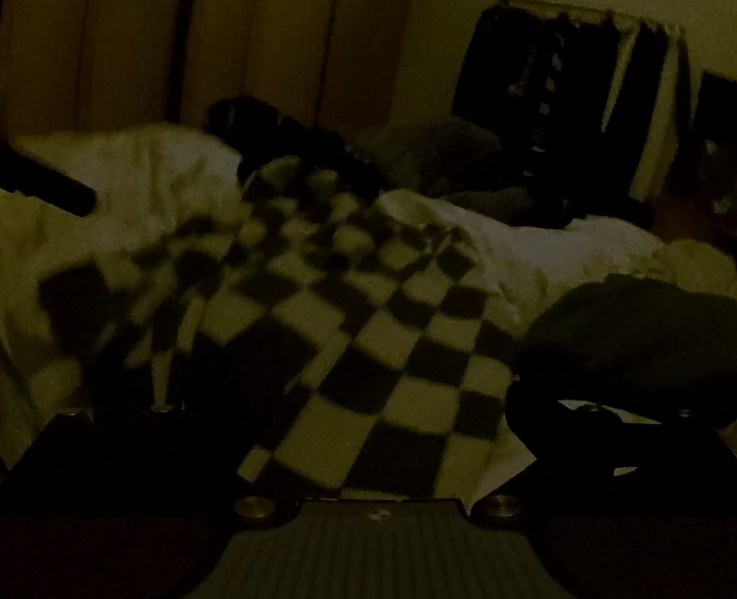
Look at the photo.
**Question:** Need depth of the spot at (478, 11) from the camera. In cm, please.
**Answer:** Around 220.0 cm.

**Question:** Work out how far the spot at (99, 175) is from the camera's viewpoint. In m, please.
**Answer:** Around 0.484 m.

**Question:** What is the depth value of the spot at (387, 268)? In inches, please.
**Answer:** Around 17.0 in.

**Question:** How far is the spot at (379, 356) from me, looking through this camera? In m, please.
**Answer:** Around 0.310 m.

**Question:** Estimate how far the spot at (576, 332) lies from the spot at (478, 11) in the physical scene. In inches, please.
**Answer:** Around 104.8 in.

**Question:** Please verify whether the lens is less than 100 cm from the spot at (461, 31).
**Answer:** No.

